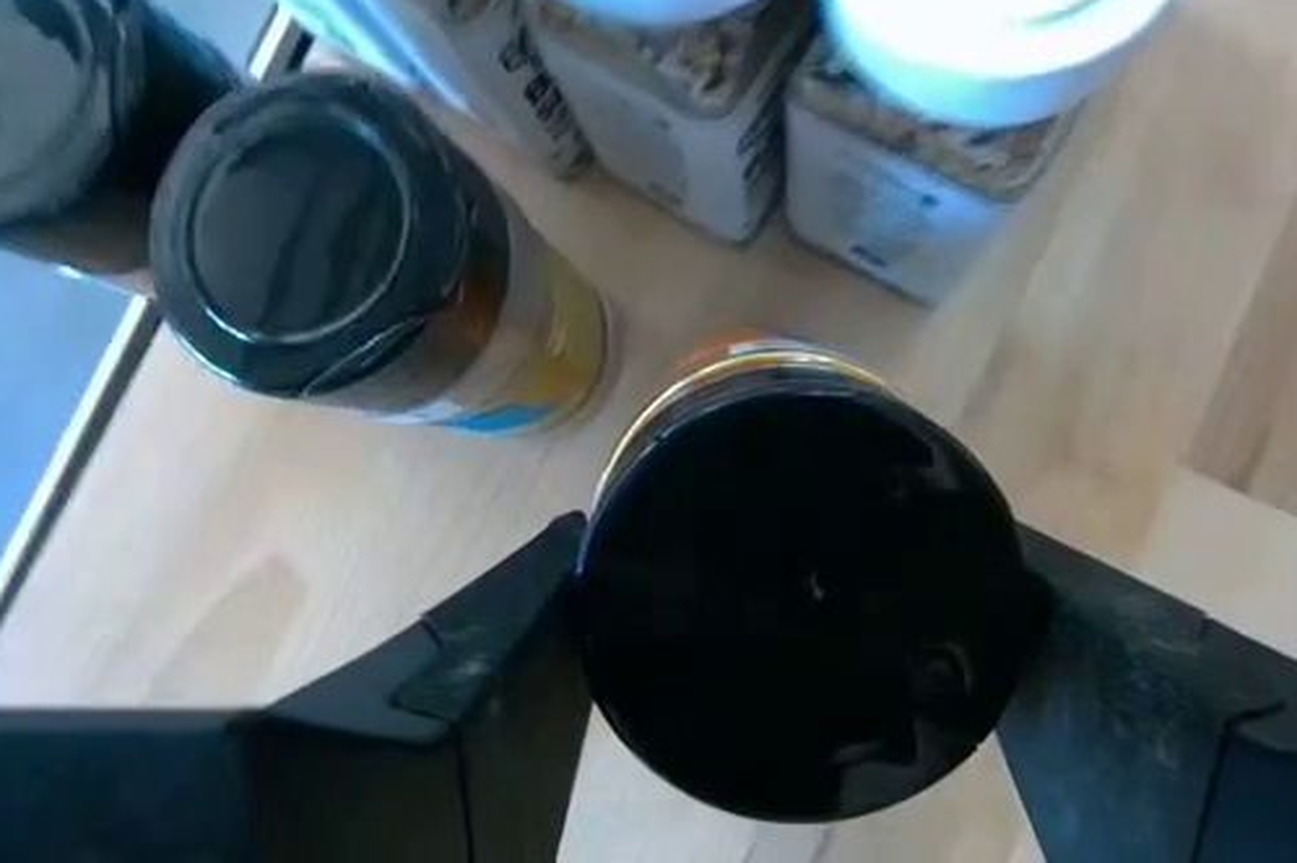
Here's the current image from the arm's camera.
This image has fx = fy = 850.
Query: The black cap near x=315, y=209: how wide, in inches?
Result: Just about 1.6 inches.
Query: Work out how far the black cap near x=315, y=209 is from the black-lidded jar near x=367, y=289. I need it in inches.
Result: 0.5 inches or so.
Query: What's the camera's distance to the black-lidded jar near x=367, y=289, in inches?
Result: Roughly 3.9 inches.
